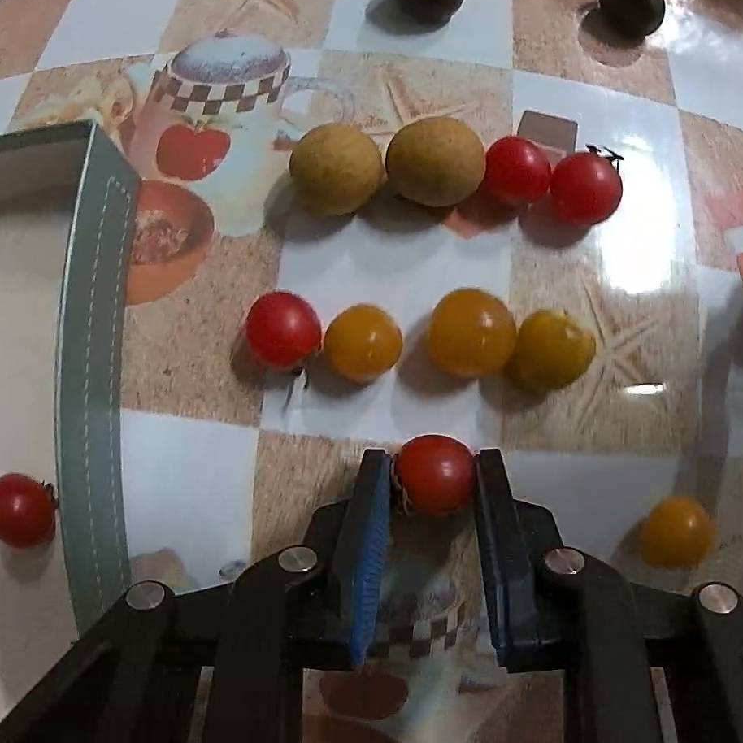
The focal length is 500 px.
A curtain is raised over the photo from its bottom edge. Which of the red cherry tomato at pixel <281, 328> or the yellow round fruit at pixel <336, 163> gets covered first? the red cherry tomato
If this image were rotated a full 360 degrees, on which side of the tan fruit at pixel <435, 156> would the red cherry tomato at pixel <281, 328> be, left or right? left
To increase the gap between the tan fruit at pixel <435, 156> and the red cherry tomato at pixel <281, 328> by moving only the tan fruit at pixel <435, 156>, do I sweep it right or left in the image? right
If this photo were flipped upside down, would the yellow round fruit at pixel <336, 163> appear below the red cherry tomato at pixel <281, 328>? yes
